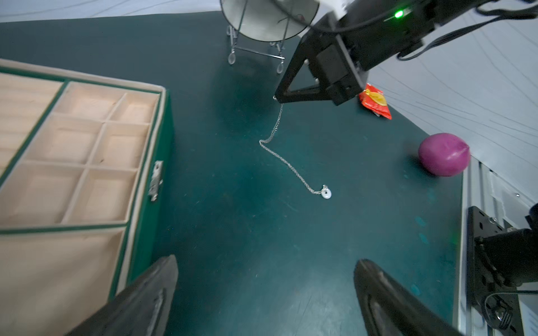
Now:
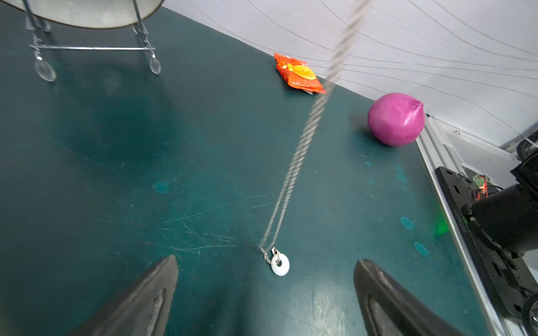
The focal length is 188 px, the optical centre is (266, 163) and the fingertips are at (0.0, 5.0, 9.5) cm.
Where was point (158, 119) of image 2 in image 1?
[264, 97]
